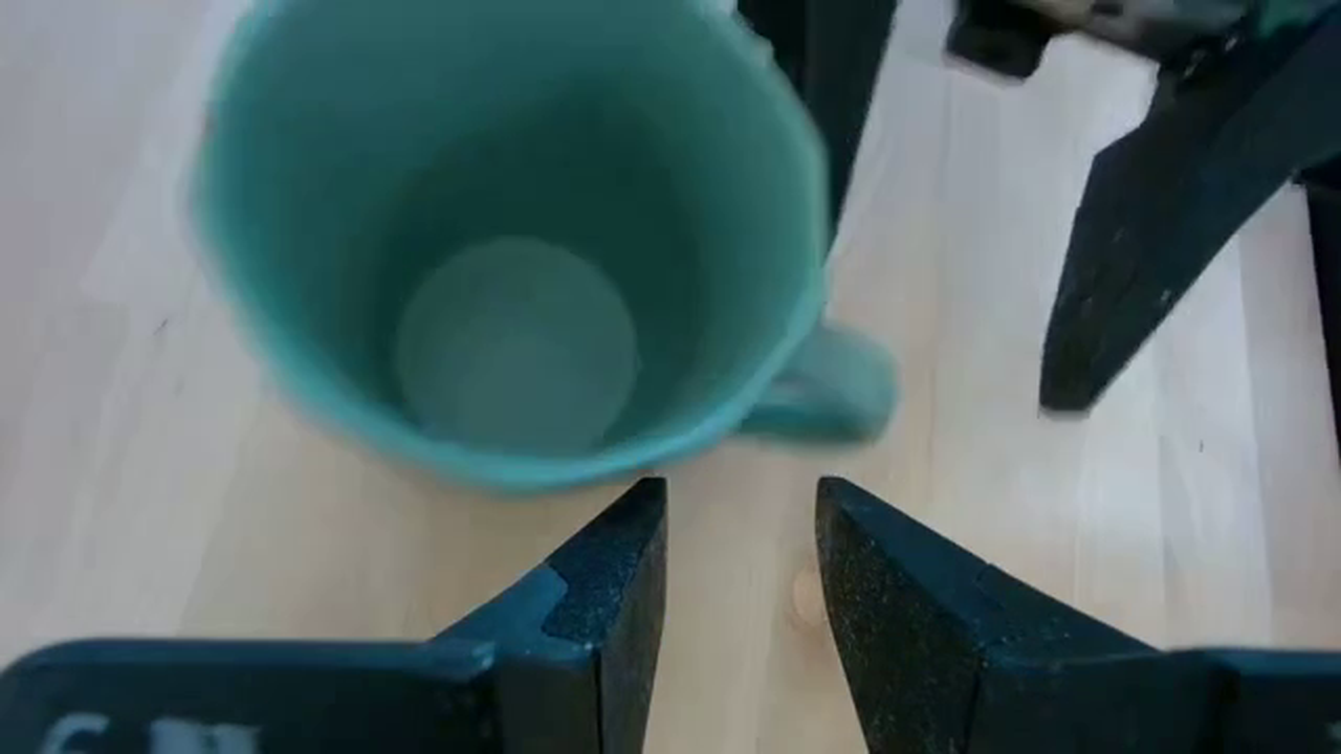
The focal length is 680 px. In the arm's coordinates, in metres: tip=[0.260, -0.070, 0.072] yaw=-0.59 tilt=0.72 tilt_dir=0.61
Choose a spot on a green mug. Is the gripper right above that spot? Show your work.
Green mug: pixel (506, 252)
Where the gripper would land: (623, 545)
Gap right in the image ~ -0.038 m
Gap up in the image ~ 0.077 m
Image right, in the arm's axes = (cos(yaw), sin(yaw)) = (cos(-0.59), sin(-0.59)) = (0.831, -0.556)
Image up, in the arm's axes = (-sin(yaw), cos(yaw)) = (0.556, 0.831)
Move = gap right * image right + gap up * image up = -0.038 * (0.831, -0.556) + 0.077 * (0.556, 0.831) = (0.011, 0.085) m
Target = tip + move = (0.260, -0.070) + (0.011, 0.085) = (0.271, 0.015) m
Distance to move = sqrt(0.011**2 + 0.085**2) = 0.086 m
Lined up (within 0.02 m)? 0.086 >= 0.02, so no
